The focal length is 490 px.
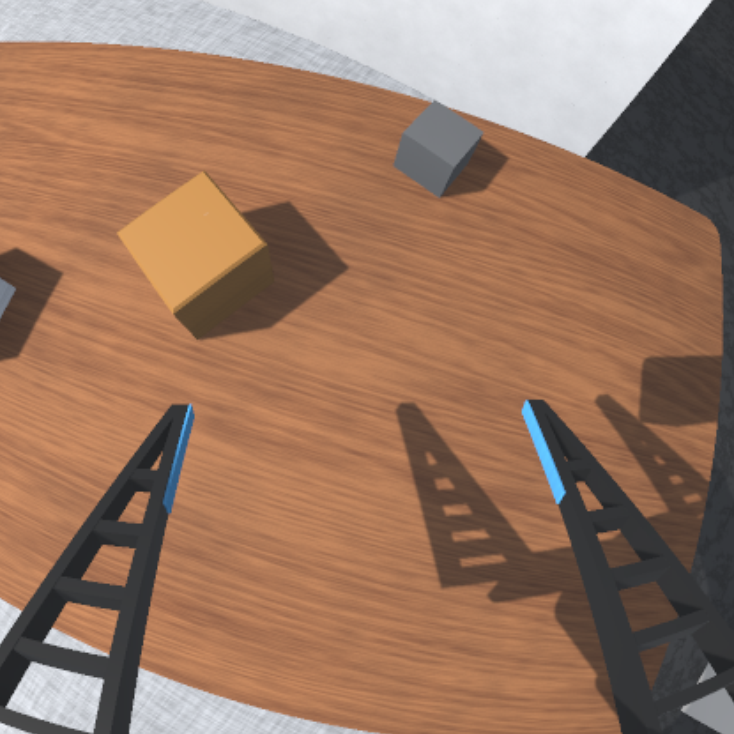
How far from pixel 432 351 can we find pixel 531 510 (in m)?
0.085

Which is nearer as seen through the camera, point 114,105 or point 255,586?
point 255,586

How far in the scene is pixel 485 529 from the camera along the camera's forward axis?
0.200m

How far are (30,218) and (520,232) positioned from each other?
0.823 feet

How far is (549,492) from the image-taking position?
20.6 centimetres

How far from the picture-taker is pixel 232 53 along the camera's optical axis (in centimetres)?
23.2

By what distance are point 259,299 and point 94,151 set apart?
127mm

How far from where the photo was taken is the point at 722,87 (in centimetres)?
145.5

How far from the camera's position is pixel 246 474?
0.631ft

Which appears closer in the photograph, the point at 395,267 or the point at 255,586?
the point at 255,586

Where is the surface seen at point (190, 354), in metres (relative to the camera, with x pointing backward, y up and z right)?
(-0.198, 0.005, -0.075)

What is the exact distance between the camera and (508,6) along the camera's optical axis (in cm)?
46.0

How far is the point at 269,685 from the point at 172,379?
0.462 ft

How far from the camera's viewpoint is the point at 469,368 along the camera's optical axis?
21.1 cm

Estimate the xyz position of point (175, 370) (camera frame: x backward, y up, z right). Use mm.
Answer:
(-196, -2, -81)

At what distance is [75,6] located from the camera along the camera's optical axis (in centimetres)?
23.0
